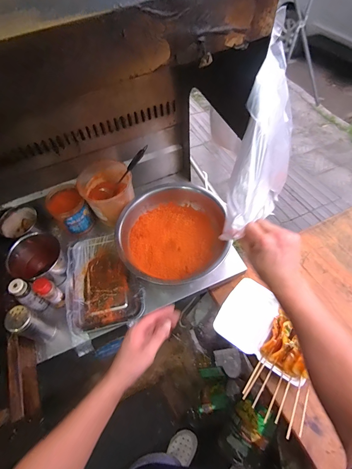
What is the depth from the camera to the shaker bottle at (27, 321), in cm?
69.4
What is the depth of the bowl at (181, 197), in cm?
85.1
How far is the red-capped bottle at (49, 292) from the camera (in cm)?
75.8
